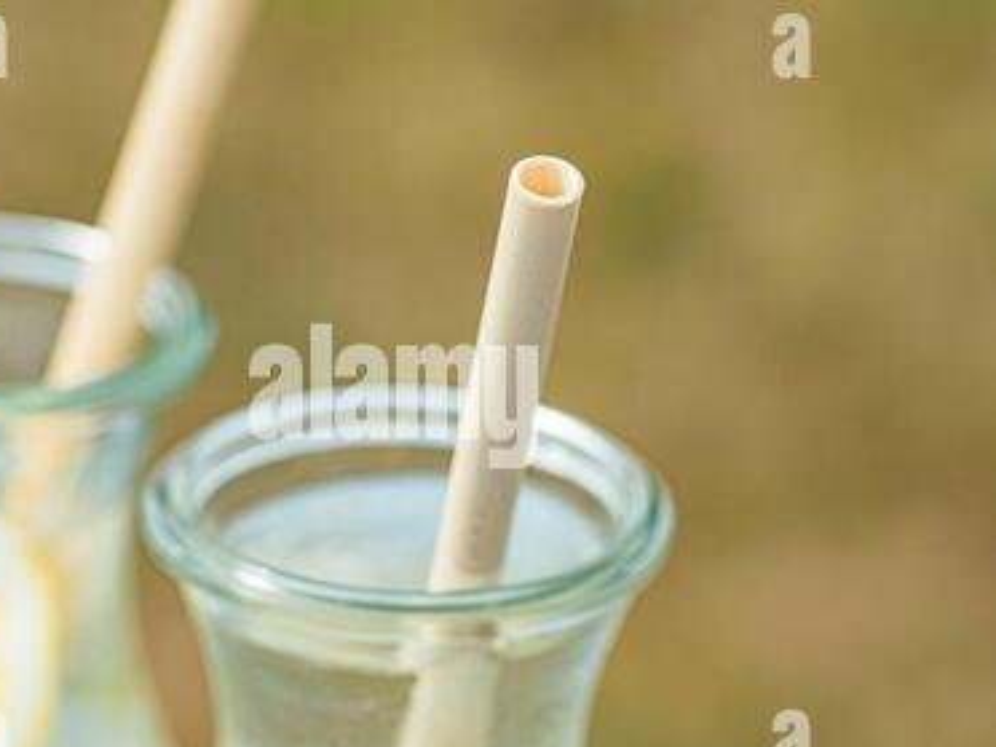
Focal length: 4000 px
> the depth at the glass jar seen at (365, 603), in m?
Depth: 0.518 meters.
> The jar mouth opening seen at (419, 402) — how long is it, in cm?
My estimate is 7.2 centimeters.
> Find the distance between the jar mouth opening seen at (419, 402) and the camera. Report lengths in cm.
56.5 centimeters.
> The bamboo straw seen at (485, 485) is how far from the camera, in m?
Around 0.504 meters.
